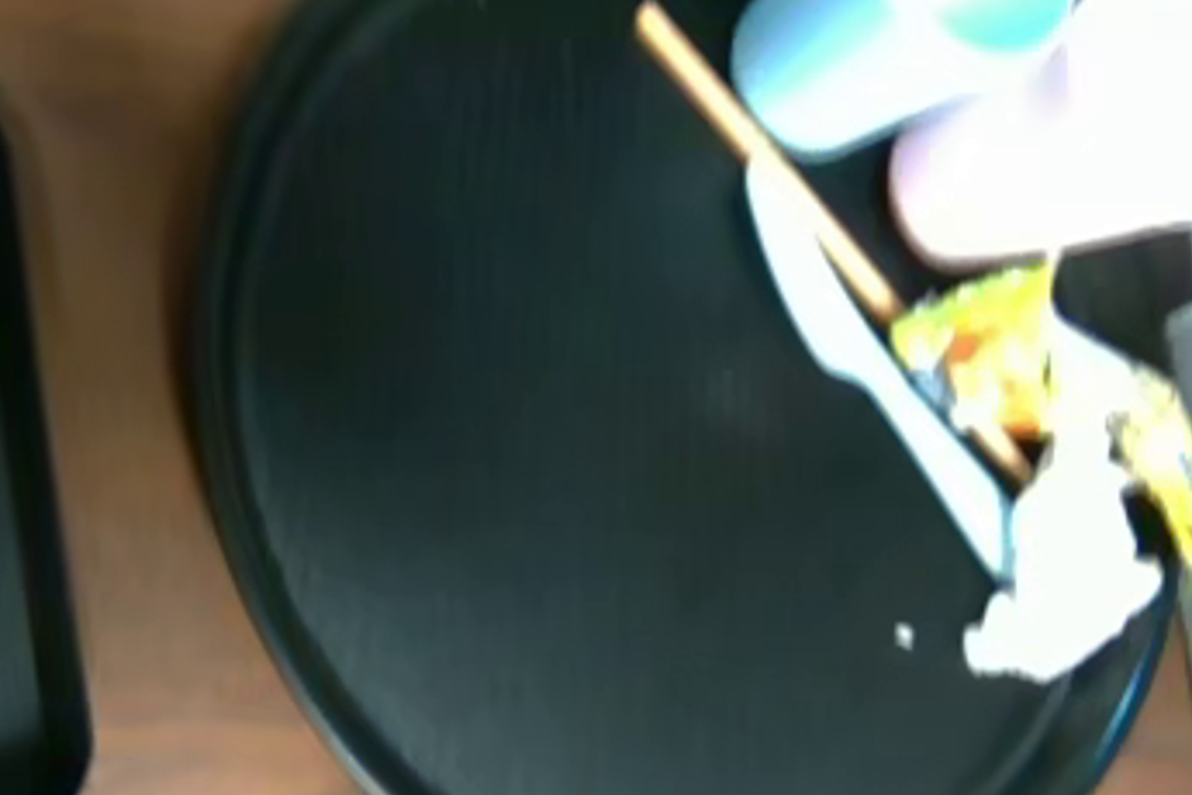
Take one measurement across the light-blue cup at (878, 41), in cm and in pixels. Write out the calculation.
Real size ≈ 9.6 cm
Edge pixels: (737, 41), (1055, 41)
Size in the image = 1055 - 737 = 318 px
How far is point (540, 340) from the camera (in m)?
0.34
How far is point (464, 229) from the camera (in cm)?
34.1
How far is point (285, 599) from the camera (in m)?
0.31
